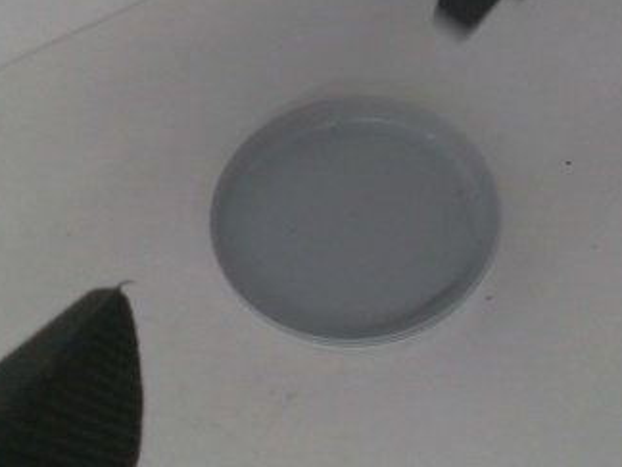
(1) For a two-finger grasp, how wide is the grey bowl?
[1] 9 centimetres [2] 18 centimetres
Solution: 2
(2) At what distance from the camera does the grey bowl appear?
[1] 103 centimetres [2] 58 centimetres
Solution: 2
